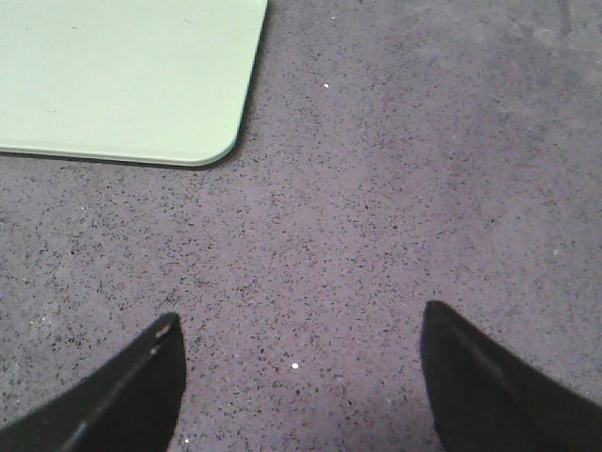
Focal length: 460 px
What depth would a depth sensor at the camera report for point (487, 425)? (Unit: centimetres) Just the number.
8.0
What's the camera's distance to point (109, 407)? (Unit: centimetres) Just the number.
7.4
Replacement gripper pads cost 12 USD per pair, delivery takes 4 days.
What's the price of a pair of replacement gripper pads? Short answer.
12 USD per pair
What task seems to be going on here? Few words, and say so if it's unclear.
Unclear, gripper over a mostly empty surface
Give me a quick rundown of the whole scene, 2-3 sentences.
A wrist camera looks down at a purplish-grey speckled surface that is mostly bare. Part of a flat pale green object with a rounded corner shows at the top left. Two dark, blurry gripper fingers poke in from the bottom edge, with a tiny white speck on the surface between them.
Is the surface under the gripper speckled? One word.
Yes
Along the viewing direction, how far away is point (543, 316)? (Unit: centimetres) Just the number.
30.6
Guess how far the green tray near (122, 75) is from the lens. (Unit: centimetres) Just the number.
43.9
